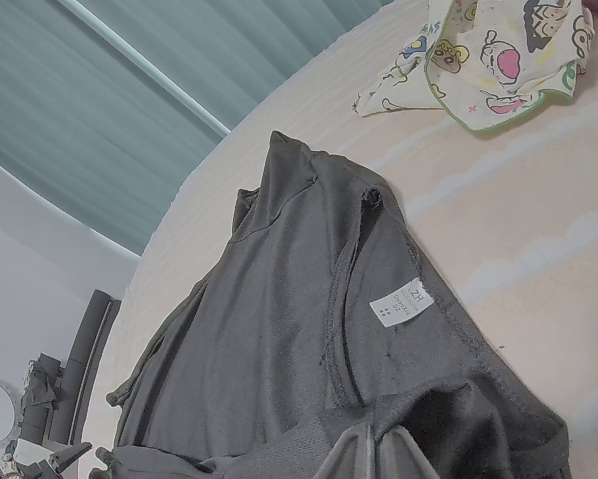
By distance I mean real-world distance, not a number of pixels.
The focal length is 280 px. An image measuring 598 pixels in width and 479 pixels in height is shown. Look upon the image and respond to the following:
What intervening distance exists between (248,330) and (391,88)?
10.99 inches

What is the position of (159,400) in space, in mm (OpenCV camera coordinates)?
(-196, 202, 327)

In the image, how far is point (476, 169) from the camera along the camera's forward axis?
0.162 m

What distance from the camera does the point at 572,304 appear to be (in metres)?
0.081

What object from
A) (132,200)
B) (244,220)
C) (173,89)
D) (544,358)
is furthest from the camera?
(132,200)

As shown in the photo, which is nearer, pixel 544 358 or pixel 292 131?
pixel 544 358

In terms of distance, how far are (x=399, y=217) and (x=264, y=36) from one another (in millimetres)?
1518

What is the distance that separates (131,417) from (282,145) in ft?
1.547

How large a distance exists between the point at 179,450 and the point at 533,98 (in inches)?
17.14

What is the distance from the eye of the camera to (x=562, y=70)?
4.70 inches

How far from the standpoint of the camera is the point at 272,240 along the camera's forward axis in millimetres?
302

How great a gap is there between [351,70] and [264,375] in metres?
0.569

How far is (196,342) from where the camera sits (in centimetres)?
31.9

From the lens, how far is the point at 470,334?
0.108m

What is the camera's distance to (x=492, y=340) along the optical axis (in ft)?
0.332

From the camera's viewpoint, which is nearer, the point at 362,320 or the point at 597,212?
the point at 597,212

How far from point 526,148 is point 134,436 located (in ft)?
1.809

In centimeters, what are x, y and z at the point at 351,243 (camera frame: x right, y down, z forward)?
(3.7, 0.2, 20.0)

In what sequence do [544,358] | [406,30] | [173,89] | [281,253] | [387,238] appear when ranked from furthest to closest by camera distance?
[173,89]
[406,30]
[281,253]
[387,238]
[544,358]

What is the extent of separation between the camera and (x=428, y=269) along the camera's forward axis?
144mm

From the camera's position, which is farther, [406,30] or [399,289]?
[406,30]

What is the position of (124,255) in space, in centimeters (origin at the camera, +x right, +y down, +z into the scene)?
(-165.3, 10.5, 252.2)

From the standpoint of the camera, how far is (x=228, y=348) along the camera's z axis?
0.258 m
